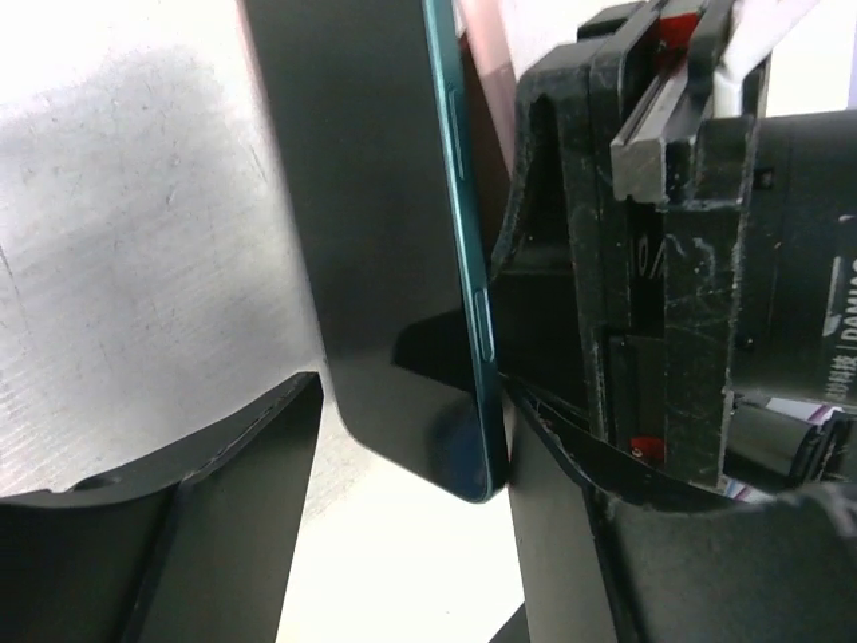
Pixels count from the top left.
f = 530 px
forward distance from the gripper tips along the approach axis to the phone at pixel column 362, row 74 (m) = 0.04
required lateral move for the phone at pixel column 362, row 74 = left
